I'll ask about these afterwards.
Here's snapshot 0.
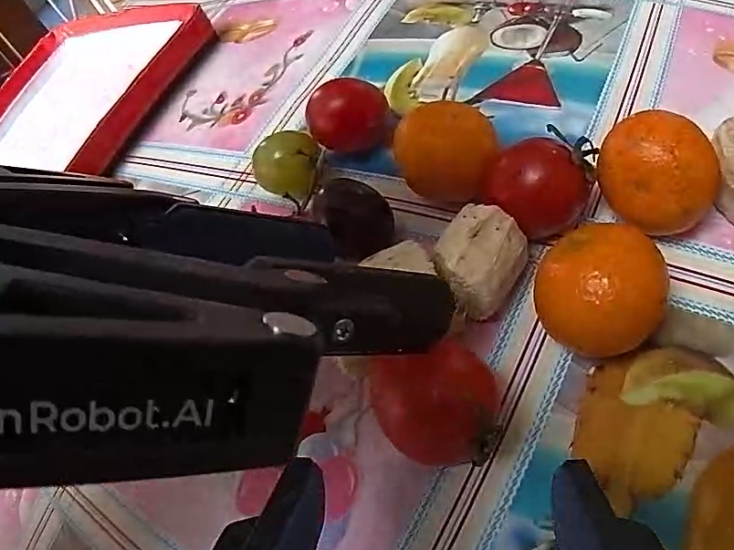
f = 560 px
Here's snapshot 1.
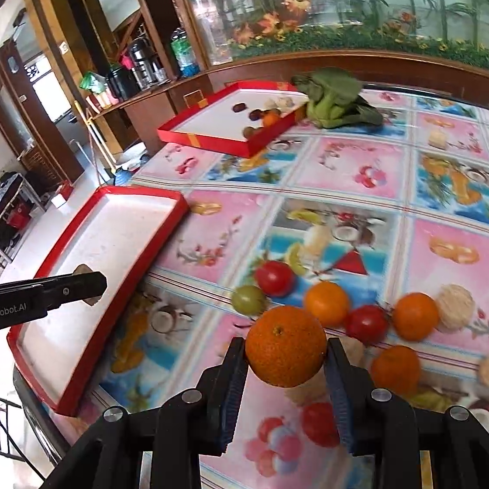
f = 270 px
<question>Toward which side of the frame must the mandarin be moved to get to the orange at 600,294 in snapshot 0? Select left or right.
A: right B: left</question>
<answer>A</answer>
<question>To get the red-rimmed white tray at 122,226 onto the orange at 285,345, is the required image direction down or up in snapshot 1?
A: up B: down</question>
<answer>B</answer>
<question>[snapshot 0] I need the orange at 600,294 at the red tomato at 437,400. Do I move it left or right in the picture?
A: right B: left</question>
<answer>B</answer>
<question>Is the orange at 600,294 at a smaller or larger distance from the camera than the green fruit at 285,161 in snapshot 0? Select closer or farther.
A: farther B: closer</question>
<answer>B</answer>
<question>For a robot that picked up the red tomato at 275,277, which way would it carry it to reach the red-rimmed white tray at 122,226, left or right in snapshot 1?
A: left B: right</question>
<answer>A</answer>
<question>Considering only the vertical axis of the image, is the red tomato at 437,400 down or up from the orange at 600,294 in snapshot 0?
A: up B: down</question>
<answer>B</answer>
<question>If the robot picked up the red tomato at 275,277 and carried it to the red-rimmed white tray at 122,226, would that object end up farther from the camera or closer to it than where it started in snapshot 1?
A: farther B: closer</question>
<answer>A</answer>
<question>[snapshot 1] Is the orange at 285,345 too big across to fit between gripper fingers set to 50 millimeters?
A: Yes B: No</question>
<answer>B</answer>
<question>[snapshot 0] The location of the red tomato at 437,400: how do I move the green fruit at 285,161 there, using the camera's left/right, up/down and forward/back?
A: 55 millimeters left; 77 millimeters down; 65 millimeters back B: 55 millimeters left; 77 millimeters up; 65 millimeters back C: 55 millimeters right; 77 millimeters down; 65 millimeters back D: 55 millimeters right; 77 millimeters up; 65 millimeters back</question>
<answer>C</answer>
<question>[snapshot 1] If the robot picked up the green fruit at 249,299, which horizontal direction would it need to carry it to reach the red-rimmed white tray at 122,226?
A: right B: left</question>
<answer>B</answer>
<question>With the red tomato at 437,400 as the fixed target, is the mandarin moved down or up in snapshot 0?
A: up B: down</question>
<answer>B</answer>
